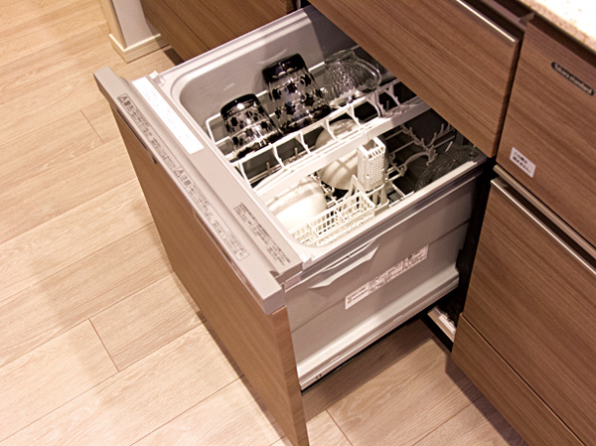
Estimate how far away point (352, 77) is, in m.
1.18
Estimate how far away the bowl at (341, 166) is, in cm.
116.0
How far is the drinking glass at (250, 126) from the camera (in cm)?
110.4
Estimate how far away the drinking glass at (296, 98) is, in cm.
113.4
